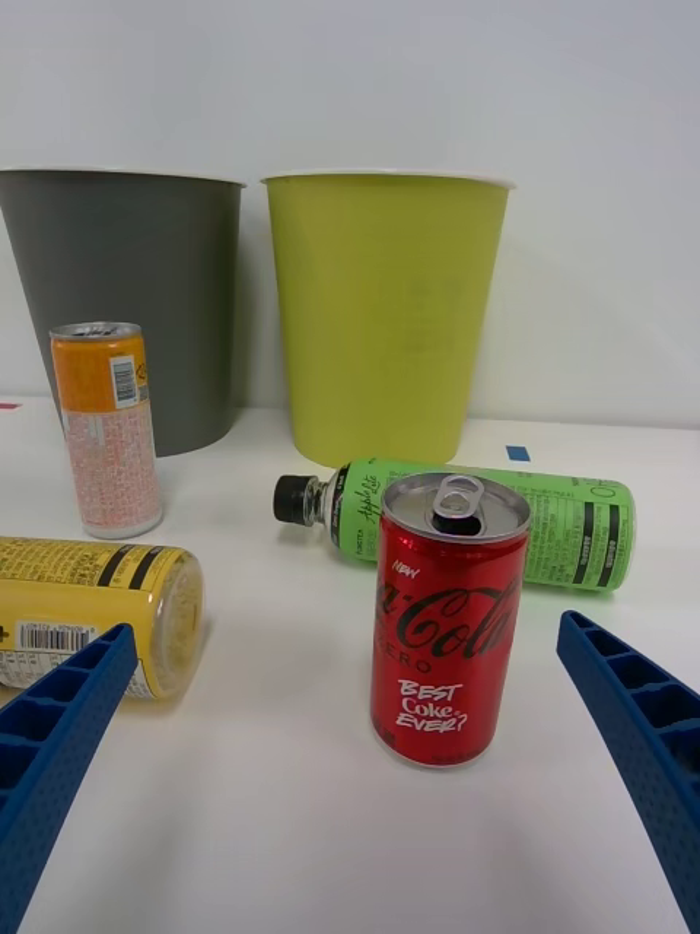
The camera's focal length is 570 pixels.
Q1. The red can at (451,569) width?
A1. ~0.049 meters

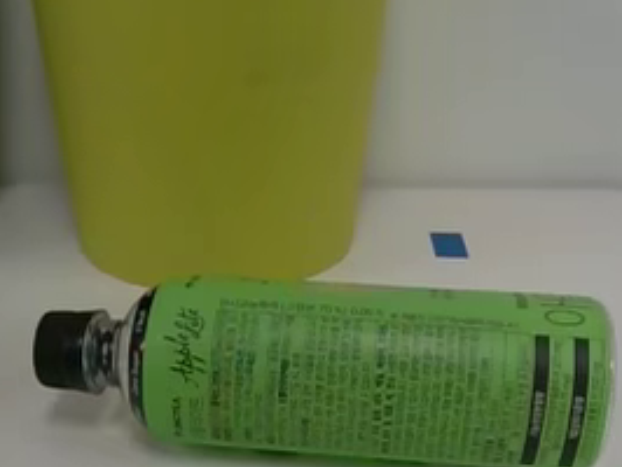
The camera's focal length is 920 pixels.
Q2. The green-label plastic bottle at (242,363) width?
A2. ~0.061 meters

